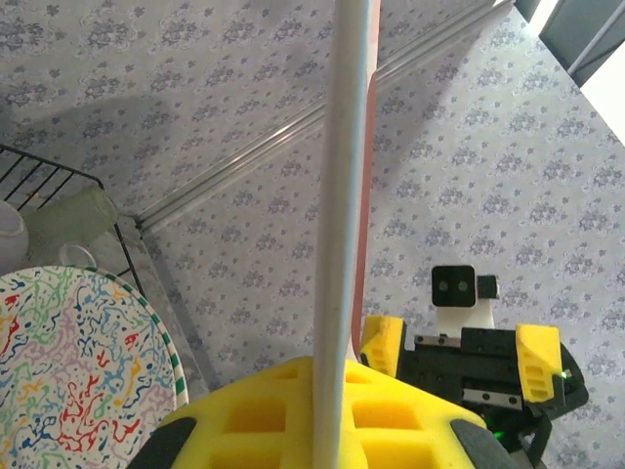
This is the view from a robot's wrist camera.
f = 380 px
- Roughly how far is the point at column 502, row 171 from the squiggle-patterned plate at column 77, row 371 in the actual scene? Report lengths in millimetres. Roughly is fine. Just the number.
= 764
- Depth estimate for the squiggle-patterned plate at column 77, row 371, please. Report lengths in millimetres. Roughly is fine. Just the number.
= 326
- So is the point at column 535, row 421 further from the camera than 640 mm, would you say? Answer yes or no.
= No.
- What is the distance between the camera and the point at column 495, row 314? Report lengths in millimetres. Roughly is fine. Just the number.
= 744
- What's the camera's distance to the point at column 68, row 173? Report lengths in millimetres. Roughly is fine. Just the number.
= 632
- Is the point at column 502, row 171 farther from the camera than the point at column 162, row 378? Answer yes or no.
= Yes.
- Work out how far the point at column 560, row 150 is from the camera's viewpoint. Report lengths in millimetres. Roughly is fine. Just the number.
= 742
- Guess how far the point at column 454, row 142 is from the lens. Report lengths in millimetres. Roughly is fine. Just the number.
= 789
